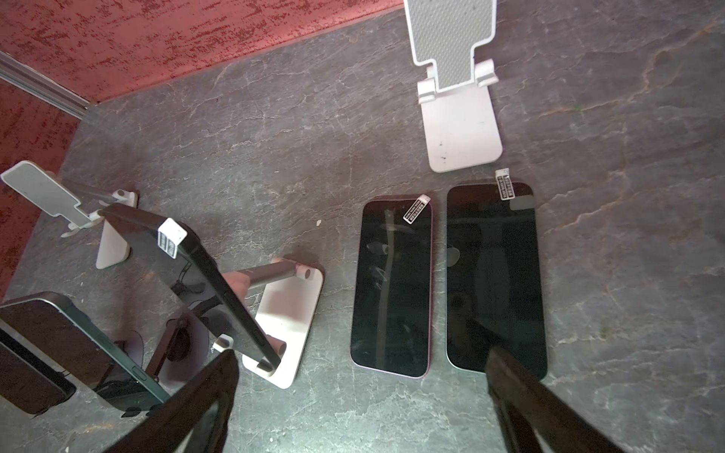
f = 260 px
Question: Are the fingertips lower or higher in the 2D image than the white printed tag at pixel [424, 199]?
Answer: lower

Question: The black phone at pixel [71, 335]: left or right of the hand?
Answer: left

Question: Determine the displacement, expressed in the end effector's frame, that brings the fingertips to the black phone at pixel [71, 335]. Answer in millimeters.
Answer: 234 to the left, 82 down and 82 forward

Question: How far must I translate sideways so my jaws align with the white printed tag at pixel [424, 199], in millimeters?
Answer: 62 to the right

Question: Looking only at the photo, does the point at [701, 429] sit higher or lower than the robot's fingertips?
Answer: lower

